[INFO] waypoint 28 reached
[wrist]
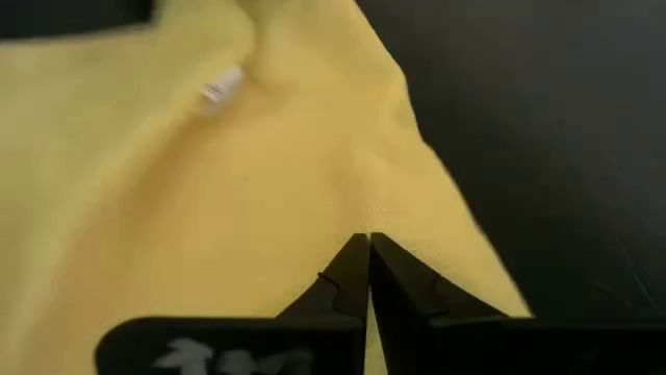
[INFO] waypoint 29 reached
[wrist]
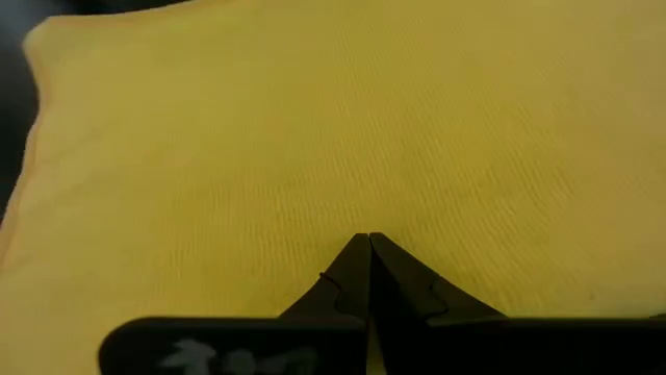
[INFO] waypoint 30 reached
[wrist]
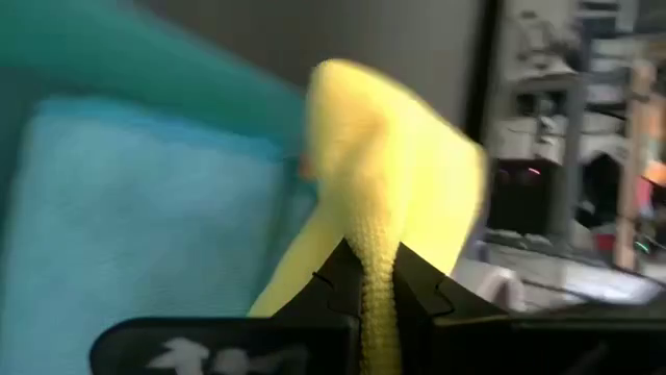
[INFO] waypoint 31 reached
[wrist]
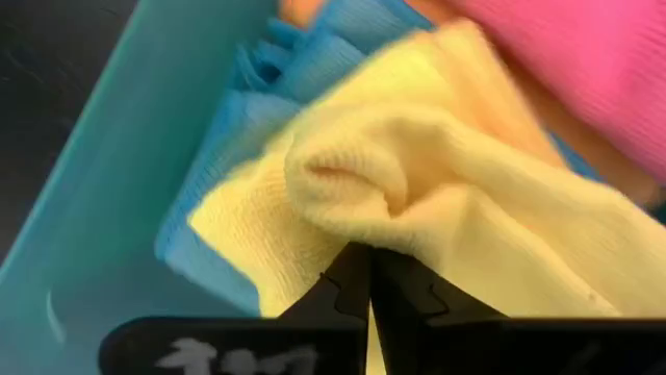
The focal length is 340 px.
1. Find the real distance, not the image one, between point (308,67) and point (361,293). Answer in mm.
90 mm
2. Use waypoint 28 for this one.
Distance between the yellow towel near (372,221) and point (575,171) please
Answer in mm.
It comes to 107 mm.
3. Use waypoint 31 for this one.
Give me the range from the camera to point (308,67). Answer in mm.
The camera is 126 mm from point (308,67).
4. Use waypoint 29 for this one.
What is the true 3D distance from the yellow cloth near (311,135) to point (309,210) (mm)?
About 34 mm, straight-line.
